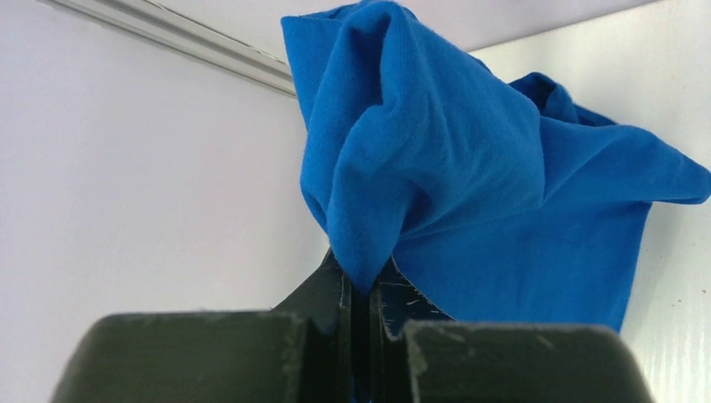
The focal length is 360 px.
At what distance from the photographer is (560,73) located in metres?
0.302

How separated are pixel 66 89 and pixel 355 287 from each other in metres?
0.381

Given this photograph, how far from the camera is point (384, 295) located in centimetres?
8.7

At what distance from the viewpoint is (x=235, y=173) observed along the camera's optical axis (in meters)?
0.452

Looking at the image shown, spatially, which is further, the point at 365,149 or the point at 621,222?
the point at 621,222

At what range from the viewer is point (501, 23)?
32.3 centimetres

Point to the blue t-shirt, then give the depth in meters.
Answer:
(469, 193), 0.133 meters

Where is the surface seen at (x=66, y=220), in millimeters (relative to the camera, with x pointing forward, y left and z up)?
(336, 277, -18)

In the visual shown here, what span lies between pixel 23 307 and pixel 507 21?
0.500 metres

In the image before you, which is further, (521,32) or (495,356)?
(521,32)

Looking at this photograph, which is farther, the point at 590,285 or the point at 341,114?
the point at 590,285

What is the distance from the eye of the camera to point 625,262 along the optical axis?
0.797 feet

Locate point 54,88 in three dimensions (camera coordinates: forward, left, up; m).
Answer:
(0.325, 0.278, 0.102)

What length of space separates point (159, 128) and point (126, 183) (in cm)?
6.7

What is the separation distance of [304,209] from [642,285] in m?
0.400

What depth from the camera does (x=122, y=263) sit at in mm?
371

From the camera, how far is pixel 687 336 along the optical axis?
228 mm

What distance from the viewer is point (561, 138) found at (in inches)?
7.48
